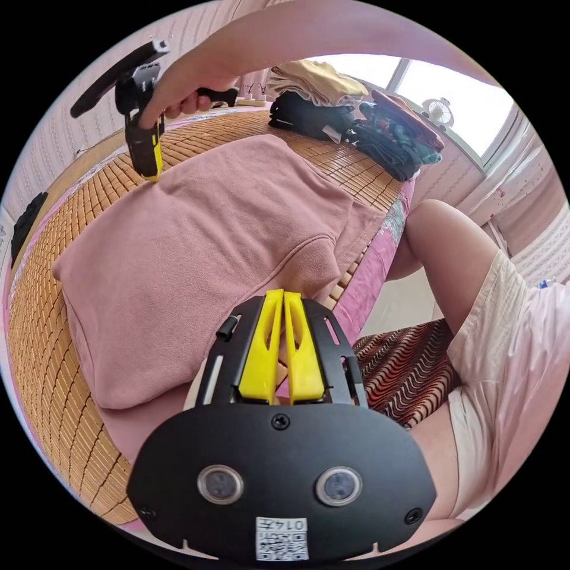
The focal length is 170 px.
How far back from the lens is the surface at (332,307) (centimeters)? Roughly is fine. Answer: 22 centimeters.
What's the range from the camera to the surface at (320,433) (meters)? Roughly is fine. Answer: 0.04 meters.
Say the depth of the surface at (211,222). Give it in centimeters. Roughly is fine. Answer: 20 centimeters.
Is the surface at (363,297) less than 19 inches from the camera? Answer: Yes.
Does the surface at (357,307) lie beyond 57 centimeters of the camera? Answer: No.
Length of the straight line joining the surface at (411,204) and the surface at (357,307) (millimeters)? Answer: 540 millimeters.
